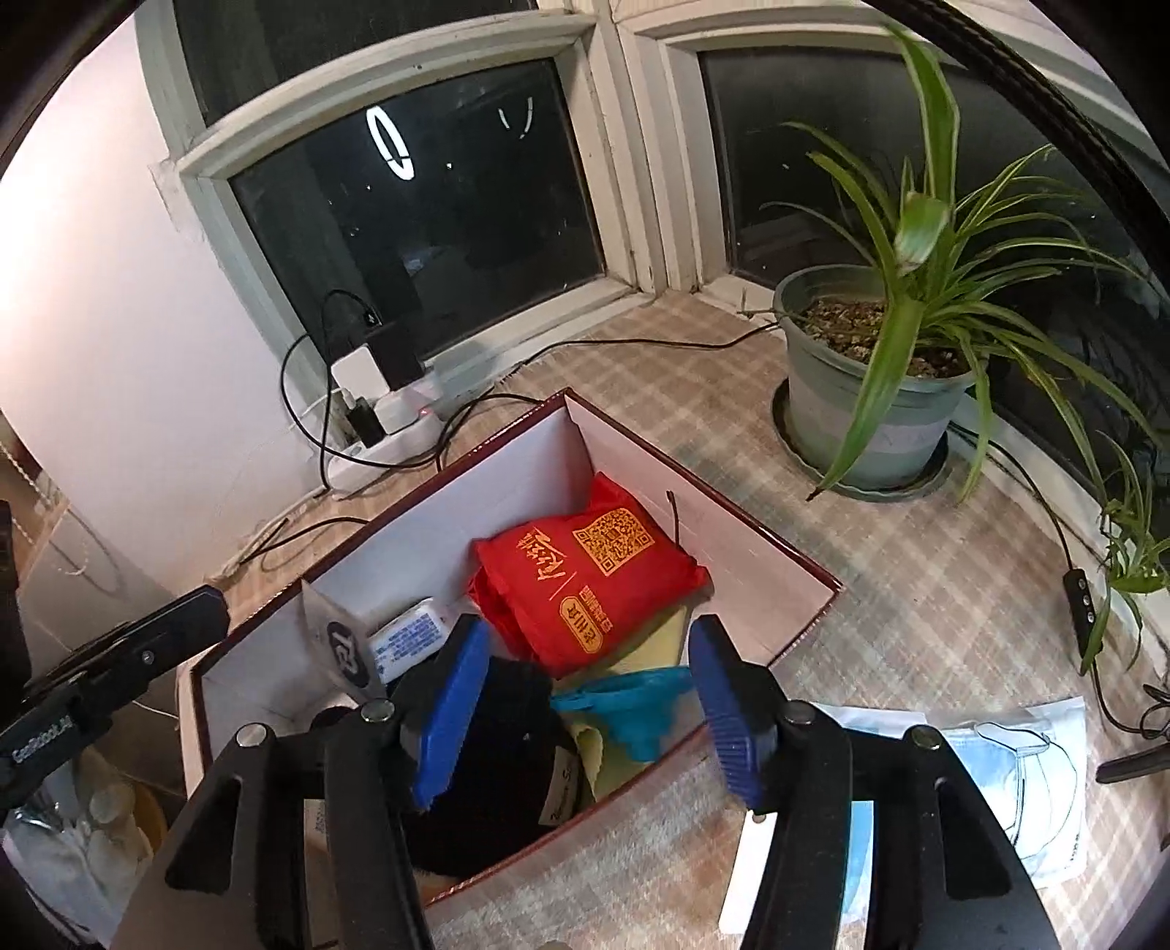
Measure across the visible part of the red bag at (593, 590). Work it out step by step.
True size ~ 9.5 cm
Edges: (542, 517), (634, 649)
Size in the image = sqrt((634 - 542)**2 + (649 - 517)**2) = 161 px
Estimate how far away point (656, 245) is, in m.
0.463
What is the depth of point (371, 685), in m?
0.195
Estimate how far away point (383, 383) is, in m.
0.389
